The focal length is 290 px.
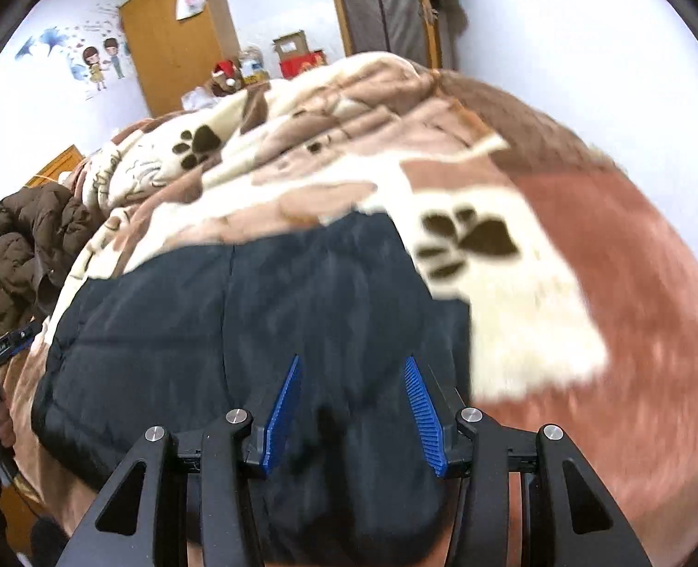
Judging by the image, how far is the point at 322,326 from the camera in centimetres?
17.4

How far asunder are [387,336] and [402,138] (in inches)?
18.86

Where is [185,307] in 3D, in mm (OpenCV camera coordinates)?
(-121, 17, 184)

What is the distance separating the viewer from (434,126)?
1.707 feet

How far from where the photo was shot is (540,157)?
329 millimetres

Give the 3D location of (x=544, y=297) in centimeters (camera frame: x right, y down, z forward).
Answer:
(17.7, 1.2, 21.3)

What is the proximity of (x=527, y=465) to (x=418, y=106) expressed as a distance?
0.773 meters

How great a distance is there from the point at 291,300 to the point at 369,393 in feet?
0.254

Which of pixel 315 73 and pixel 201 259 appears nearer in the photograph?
pixel 201 259

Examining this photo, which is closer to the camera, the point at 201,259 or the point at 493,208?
the point at 201,259

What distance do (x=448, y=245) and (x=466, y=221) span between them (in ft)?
0.148

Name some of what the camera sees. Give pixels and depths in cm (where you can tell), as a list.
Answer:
- blanket (609, 257)
- jacket (262, 303): 18.4 cm

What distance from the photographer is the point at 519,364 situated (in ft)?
0.635

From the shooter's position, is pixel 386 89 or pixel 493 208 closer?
pixel 493 208

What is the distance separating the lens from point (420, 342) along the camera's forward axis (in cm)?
17.2

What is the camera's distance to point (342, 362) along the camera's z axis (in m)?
0.161

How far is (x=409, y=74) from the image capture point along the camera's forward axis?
63.6cm

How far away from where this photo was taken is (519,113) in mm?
434
